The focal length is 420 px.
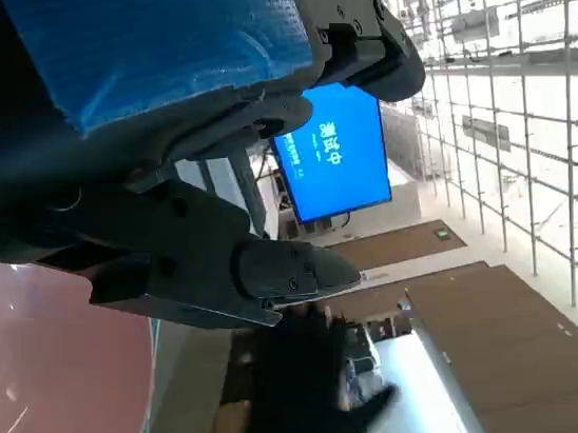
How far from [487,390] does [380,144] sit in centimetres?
185.3

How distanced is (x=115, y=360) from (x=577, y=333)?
3.156m

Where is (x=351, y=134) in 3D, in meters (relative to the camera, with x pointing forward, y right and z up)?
(1.279, 0.195, 0.255)

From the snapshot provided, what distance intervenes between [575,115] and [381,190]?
2667mm

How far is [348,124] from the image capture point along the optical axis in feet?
4.128

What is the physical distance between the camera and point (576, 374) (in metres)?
2.331

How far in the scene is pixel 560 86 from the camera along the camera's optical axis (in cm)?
317.6

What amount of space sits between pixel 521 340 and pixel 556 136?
1795mm

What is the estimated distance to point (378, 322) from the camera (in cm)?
325.4

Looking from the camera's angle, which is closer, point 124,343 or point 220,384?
point 124,343

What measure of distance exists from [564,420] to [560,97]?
95.40 inches

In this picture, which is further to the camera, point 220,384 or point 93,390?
point 220,384

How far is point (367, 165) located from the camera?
1.344m

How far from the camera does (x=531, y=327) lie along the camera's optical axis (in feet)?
9.113

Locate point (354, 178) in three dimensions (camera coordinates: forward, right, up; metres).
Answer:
(1.368, 0.219, 0.126)

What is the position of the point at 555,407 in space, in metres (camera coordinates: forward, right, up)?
(2.159, 1.440, -1.033)

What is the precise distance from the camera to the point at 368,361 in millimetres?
2885

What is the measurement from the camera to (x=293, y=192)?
1.386 meters

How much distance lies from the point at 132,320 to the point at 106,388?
51 mm

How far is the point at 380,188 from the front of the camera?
1390 mm
